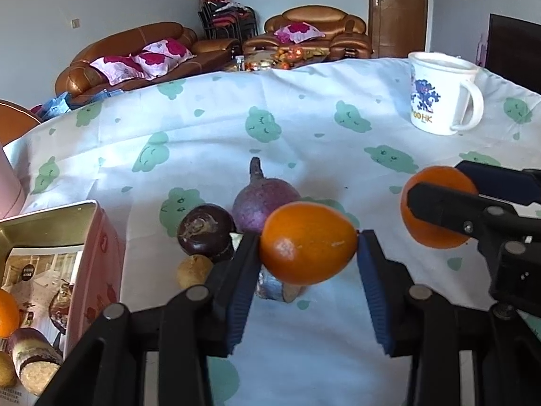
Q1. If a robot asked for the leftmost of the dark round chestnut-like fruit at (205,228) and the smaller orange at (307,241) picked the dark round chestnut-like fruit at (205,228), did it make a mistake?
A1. no

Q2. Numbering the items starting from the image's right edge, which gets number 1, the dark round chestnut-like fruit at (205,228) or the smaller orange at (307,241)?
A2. the smaller orange

